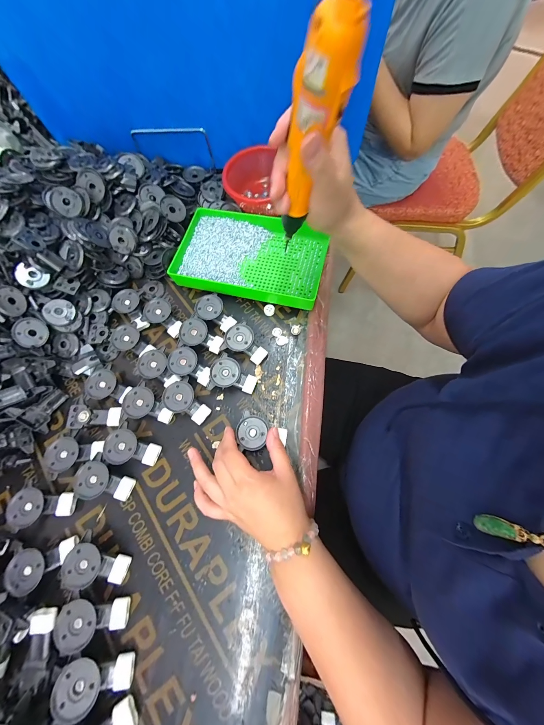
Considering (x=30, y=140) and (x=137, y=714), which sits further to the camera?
(x=30, y=140)

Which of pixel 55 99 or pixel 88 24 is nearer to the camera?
pixel 88 24

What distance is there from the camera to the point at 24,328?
370mm

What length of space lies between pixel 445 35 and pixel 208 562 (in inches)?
37.10

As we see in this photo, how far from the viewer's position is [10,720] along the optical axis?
237 millimetres

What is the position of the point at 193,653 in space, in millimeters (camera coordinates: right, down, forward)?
(-88, 323, 277)

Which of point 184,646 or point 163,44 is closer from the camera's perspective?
point 184,646

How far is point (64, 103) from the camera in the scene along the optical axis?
1.428 ft

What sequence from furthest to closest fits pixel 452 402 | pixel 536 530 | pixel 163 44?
pixel 163 44, pixel 452 402, pixel 536 530

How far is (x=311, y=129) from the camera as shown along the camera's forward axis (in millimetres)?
209

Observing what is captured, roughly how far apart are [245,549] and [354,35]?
0.471m

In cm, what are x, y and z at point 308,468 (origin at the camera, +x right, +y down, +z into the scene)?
(4.8, 14.0, 33.1)

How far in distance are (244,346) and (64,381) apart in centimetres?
29.0

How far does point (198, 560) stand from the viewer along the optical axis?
30.4 centimetres

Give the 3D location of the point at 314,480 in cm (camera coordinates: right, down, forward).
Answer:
(5.6, 15.8, 33.2)

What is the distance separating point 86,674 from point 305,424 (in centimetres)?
34.7

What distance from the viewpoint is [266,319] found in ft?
1.347

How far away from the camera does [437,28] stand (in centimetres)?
45.3

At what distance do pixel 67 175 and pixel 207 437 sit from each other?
0.476 m

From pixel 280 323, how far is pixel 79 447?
0.338 meters

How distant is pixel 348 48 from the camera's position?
163 mm

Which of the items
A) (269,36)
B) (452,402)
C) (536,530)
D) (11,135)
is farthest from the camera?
(11,135)

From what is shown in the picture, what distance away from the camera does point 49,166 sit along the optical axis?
1.316 feet
